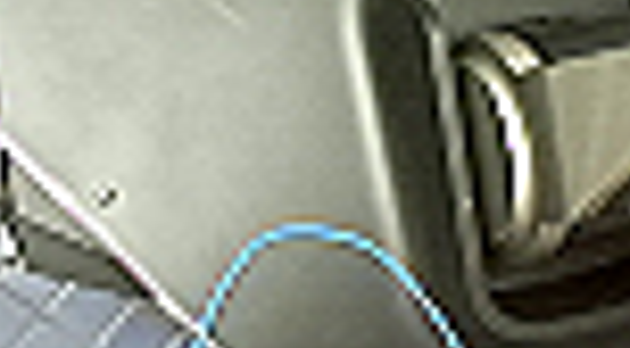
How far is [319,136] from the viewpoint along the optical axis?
0.41 metres

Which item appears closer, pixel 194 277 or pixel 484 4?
pixel 194 277

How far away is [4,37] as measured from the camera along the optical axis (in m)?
0.39

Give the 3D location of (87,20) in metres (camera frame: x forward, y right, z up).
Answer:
(0.396, -0.114, 0.078)

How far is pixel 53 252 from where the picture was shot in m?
0.44

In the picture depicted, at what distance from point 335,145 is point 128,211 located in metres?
0.11

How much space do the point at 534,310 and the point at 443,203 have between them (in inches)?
3.48

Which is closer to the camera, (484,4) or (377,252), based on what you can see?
(377,252)

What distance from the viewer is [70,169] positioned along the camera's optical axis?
1.271ft

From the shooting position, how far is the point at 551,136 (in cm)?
32.7

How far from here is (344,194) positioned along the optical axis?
1.358ft

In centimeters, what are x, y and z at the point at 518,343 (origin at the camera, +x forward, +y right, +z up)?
(41.8, 11.6, -9.8)

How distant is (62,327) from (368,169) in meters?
0.39

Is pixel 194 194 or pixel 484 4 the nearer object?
pixel 194 194

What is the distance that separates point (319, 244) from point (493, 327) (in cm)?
10.3

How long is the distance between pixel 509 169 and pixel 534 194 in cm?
1.7

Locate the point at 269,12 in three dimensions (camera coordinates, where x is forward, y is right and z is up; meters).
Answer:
(0.414, -0.024, 0.089)

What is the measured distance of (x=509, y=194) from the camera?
0.36 m

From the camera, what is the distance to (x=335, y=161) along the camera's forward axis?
41.4cm

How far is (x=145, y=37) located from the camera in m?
0.40

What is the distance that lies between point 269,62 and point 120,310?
0.37 metres
